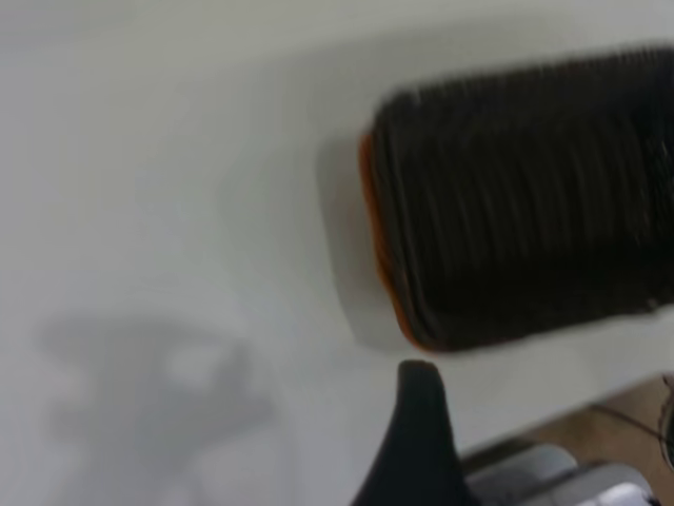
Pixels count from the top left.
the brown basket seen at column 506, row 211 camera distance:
53.5 cm
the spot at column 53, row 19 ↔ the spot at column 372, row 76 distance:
28.0 cm
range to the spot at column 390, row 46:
62.1 cm
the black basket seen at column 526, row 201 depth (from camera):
54.0 cm
